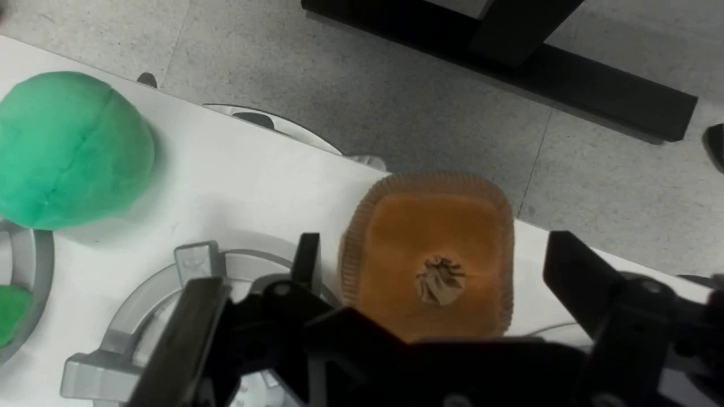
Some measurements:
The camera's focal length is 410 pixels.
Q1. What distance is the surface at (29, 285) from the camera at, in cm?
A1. It's about 21.8 centimetres away.

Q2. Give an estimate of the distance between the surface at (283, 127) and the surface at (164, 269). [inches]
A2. Around 6.1 inches.

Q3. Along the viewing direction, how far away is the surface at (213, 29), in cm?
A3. It's about 69.9 centimetres away.

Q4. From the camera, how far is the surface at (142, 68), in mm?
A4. I'd say 704 millimetres.

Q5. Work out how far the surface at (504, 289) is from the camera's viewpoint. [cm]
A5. Roughly 15.0 centimetres.

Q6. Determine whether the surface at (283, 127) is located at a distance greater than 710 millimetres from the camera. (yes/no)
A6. No

